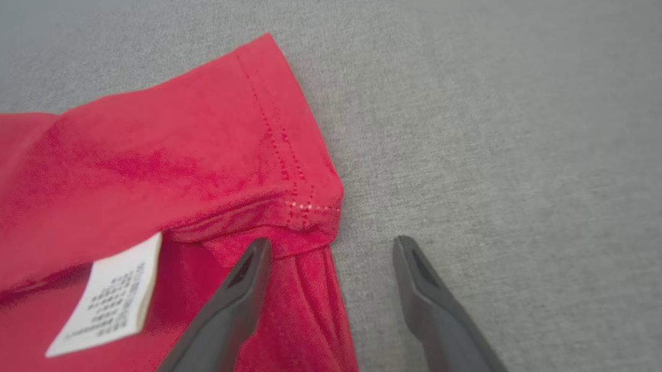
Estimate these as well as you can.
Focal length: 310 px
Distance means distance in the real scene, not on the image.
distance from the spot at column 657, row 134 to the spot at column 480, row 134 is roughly 6 cm
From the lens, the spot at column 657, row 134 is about 10 cm away.
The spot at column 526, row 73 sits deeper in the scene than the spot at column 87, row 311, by 5 cm.
